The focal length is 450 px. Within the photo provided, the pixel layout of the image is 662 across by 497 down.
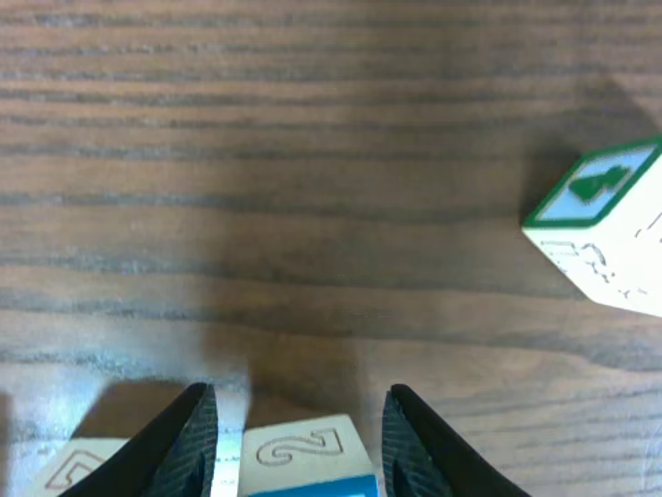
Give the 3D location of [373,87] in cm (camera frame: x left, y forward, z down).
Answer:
(-1.1, 12.1, -4.3)

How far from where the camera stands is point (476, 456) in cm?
6.6

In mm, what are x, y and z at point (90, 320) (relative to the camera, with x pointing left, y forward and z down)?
(63, 111, 19)

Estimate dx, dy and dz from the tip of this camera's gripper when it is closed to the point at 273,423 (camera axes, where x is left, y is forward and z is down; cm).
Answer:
(0.7, 2.5, 1.3)

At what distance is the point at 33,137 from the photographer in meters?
0.107

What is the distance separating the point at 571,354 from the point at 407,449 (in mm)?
79

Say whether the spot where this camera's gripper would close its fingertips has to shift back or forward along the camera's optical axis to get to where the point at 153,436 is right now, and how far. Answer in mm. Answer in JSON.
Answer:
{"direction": "back", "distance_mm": 28}

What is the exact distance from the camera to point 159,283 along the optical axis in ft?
0.373

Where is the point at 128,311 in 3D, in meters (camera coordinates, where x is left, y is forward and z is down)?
(0.053, 0.113, 0.016)

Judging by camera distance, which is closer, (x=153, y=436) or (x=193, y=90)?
(x=153, y=436)

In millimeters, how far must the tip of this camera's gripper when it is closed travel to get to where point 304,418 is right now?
29

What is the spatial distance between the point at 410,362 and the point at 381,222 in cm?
3.9

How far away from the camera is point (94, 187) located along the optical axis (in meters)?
0.110

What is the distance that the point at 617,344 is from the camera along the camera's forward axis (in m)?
0.135

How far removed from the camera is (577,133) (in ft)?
0.428

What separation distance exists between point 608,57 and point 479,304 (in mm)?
78

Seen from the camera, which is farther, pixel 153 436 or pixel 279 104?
pixel 279 104

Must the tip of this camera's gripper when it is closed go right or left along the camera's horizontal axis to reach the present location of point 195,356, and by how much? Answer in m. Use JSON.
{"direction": "left", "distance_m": 0.027}

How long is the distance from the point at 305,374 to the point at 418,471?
2.13 inches

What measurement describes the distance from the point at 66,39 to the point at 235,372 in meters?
0.096

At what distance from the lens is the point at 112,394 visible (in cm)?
11.3

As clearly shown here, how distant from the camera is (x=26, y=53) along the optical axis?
0.106 m

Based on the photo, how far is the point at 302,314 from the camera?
0.120 meters

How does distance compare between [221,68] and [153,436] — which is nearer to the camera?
[153,436]
